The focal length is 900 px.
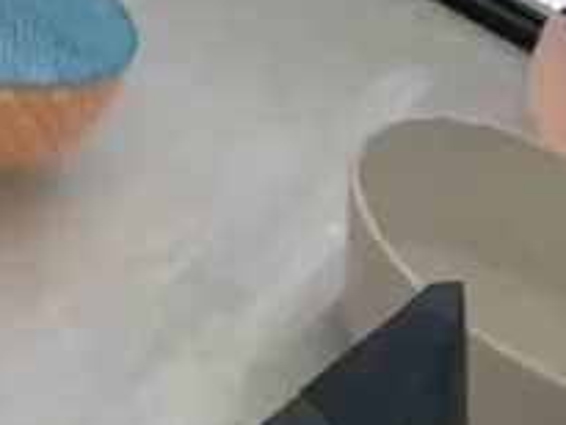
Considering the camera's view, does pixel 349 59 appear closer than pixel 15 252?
No

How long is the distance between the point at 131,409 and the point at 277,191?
0.162m

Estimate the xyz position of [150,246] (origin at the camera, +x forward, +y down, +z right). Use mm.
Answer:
(358, 13, -48)

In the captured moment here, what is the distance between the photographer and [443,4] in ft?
2.492

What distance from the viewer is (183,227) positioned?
1.233 feet

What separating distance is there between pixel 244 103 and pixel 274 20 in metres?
0.131

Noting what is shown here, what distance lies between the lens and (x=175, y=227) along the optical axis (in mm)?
375

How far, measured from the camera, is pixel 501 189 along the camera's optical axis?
400mm

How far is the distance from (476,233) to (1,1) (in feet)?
0.720

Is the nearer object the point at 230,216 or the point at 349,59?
the point at 230,216

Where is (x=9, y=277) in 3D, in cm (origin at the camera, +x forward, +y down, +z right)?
(31.7, 2.0, -8.5)

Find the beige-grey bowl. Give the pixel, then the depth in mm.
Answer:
[506,288], 412 mm

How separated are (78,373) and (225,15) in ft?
1.084

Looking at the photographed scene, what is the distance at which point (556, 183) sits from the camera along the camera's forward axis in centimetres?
39.6

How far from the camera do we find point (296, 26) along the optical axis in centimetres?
60.2

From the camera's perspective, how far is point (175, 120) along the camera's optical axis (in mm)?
446

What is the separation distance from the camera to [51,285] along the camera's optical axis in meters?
0.319
